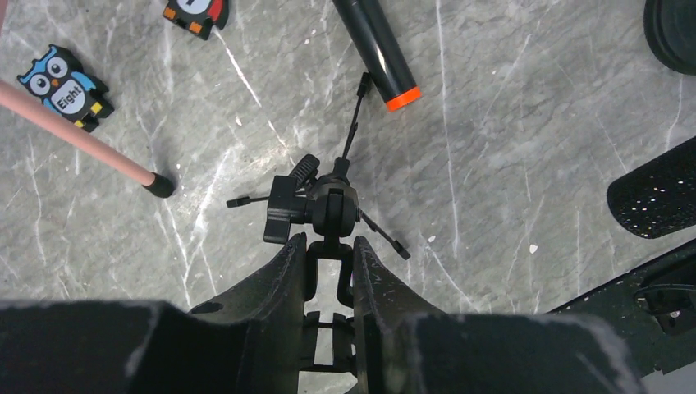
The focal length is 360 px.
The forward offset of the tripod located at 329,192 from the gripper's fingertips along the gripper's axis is 24 millimetres.
